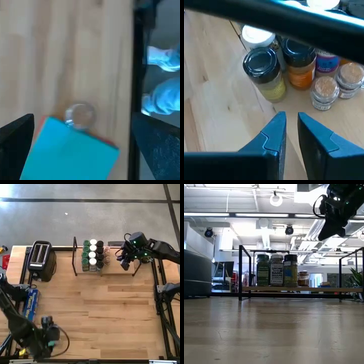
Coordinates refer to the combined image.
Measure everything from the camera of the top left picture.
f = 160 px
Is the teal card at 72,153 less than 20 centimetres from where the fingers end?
Yes.
